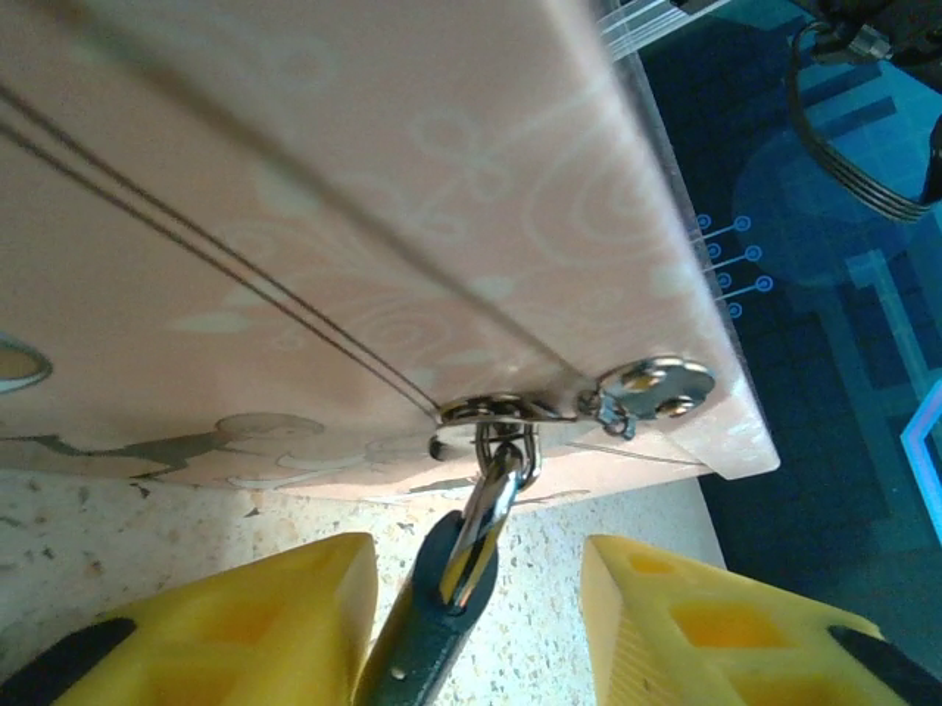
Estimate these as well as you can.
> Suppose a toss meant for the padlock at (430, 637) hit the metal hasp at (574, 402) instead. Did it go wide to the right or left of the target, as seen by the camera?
right
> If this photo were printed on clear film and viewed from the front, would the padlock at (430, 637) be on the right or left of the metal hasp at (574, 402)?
left
